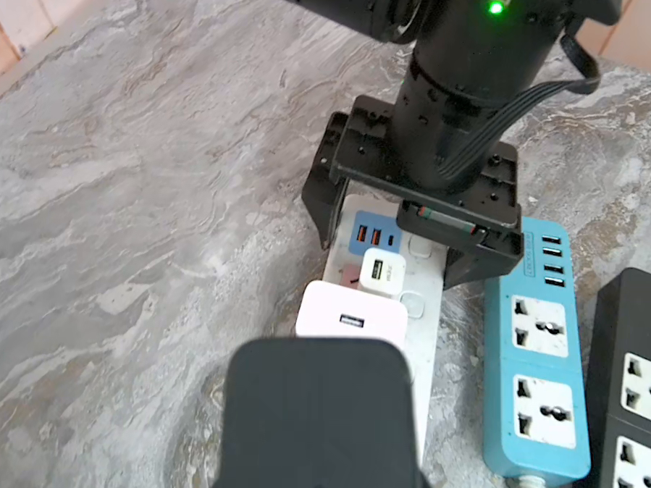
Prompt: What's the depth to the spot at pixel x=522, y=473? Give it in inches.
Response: 11.2 inches.

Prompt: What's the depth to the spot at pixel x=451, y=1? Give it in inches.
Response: 7.8 inches.

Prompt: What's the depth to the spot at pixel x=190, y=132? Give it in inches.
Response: 16.4 inches.

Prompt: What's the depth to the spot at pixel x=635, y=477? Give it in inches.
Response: 10.8 inches.

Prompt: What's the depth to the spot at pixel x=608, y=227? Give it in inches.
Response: 15.3 inches.

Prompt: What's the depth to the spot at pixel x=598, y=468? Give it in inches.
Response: 11.0 inches.

